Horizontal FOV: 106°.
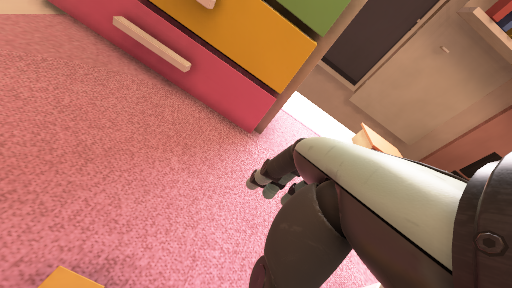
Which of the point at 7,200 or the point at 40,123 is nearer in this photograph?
the point at 7,200

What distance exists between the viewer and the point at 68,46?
409 millimetres

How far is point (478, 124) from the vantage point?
2.257 meters

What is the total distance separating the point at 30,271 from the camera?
0.626 ft

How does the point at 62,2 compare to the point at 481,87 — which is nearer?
the point at 62,2

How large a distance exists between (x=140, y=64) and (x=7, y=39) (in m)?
0.212

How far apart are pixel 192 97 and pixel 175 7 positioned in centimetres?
19.9

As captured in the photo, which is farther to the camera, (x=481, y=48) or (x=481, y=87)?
(x=481, y=87)

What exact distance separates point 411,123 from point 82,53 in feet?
9.668

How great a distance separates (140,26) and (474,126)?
3.374 metres

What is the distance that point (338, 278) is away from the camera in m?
0.386

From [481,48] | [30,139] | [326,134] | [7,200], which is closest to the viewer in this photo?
[7,200]

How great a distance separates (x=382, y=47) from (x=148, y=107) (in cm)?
234.6

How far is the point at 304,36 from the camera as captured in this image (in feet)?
1.291

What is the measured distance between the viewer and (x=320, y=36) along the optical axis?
41.7cm

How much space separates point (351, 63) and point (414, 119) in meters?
1.044

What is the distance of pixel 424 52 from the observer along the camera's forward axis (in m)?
1.932

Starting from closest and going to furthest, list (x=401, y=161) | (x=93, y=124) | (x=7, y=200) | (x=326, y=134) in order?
(x=401, y=161) → (x=7, y=200) → (x=93, y=124) → (x=326, y=134)

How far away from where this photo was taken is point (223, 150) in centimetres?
45.3

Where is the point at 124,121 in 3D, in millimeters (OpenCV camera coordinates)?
(-245, -42, 361)

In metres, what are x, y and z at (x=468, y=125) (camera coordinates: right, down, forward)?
(2.505, -0.218, 2.285)

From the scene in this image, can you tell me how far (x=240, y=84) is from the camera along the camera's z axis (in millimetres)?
476

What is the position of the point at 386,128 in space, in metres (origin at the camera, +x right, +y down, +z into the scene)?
(1.686, -0.200, 2.504)
